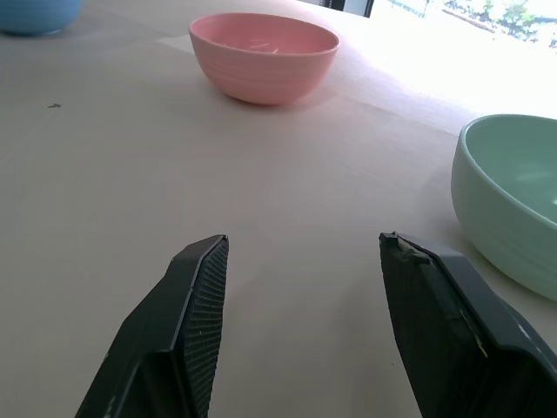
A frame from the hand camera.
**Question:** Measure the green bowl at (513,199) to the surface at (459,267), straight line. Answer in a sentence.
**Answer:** The distance of the green bowl at (513,199) from the surface at (459,267) is about 9.2 centimetres.

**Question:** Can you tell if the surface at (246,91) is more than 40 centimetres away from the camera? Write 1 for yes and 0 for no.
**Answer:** 0

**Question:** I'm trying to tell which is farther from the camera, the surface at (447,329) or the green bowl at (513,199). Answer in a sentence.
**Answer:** Of the surface at (447,329) and the green bowl at (513,199), the one sitting further away is the green bowl at (513,199).

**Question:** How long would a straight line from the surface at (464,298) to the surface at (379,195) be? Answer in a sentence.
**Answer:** The direct distance between the surface at (464,298) and the surface at (379,195) works out to 16.6 centimetres.

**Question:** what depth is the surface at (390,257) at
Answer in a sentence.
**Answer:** The picture puts the surface at (390,257) at a depth of 9.2 centimetres.

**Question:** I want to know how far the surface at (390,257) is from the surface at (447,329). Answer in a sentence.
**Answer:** The distance from the surface at (390,257) to the surface at (447,329) is 3.1 centimetres.

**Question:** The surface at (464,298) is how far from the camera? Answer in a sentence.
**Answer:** The range from the camera to the surface at (464,298) is 6.3 centimetres.

